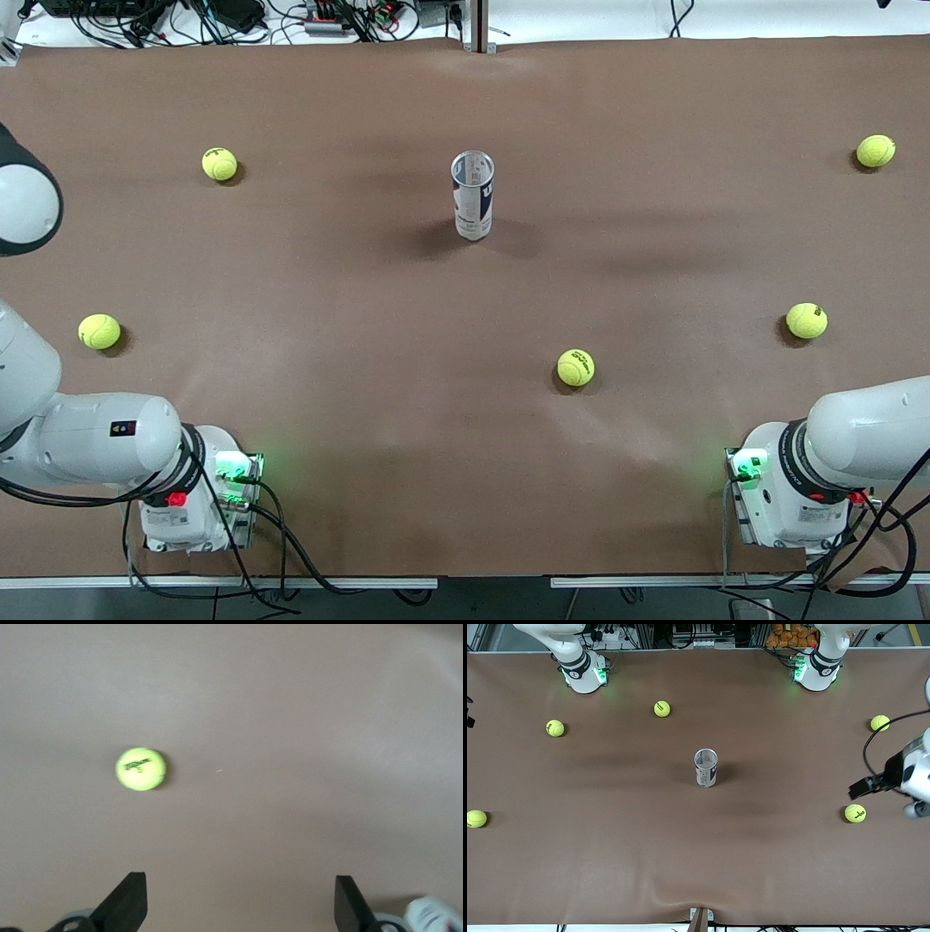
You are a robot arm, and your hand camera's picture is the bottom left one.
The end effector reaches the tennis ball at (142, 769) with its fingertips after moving 17.2 cm to the left, 3.9 cm up and 32.6 cm forward.
